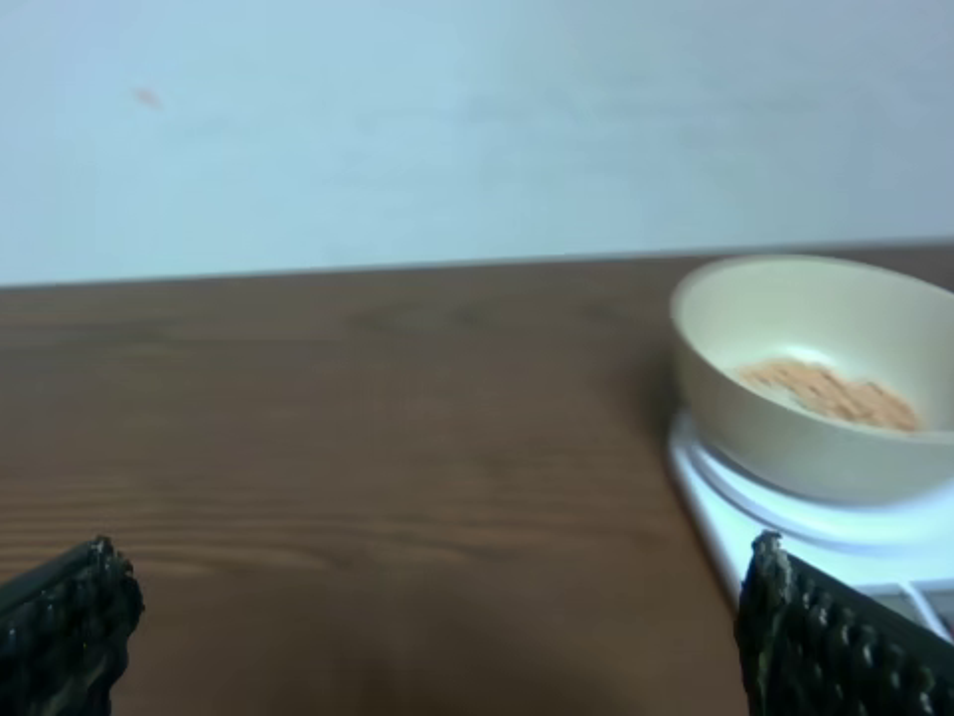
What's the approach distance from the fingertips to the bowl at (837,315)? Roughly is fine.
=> 0.29m or so.
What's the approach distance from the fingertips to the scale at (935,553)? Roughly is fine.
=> 0.17m or so.
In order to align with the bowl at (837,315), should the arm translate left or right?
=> I'm going with right.
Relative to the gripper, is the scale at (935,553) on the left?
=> No.
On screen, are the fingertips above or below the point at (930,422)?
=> The fingertips appear below the point at (930,422) in the picture.
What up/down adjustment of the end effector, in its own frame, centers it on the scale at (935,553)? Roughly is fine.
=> Go 0.15m down.
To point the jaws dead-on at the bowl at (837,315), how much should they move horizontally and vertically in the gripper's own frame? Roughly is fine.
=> It's 0.24m right and 0.07m down.
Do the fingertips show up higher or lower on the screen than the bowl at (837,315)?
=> The fingertips are lower in the 2D image.
